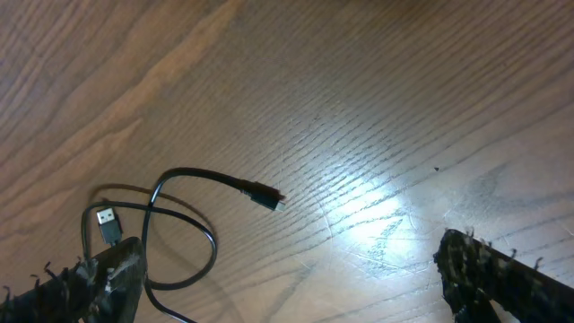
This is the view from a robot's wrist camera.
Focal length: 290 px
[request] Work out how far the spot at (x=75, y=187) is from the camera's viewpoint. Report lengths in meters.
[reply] approx. 0.261 m
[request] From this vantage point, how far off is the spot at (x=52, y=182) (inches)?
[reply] approx. 10.4 in
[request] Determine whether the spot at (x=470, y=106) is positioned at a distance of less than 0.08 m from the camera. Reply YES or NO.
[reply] NO
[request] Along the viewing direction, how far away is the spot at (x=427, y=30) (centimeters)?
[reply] approx. 17.0 cm
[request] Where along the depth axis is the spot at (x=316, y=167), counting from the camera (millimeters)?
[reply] approx. 215 mm
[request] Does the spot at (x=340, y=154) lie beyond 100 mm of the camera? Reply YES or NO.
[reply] YES
